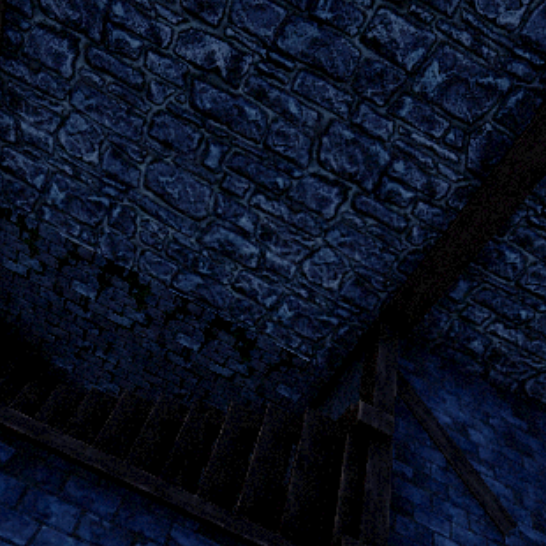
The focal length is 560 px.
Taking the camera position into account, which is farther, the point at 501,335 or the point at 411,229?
the point at 501,335

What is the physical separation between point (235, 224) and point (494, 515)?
3.92 meters

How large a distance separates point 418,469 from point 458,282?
213 cm

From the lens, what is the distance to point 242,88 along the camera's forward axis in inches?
221

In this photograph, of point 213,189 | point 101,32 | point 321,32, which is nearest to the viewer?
point 321,32

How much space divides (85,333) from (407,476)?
189 inches

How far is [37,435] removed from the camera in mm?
3612

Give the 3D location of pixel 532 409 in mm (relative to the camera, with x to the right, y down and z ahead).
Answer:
(3103, 1662, 6648)

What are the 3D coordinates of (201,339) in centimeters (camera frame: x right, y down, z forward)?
(-94, 90, 731)

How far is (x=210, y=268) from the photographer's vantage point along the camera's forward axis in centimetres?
672

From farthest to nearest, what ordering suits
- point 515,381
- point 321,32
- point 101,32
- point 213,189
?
point 515,381 → point 213,189 → point 101,32 → point 321,32

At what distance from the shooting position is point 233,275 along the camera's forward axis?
6708mm

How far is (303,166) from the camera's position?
231 inches

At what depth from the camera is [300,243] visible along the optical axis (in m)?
6.32

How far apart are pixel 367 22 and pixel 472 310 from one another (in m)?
3.15

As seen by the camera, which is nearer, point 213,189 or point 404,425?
point 404,425

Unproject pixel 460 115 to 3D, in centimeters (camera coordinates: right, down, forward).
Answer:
(169, -139, 533)

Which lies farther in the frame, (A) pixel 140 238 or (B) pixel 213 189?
(A) pixel 140 238

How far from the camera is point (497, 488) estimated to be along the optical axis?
5.30 m

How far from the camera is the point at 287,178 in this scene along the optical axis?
235 inches

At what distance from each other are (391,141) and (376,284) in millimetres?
1594

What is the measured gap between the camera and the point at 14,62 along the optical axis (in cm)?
594

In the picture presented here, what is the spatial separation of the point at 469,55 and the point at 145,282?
4285 mm
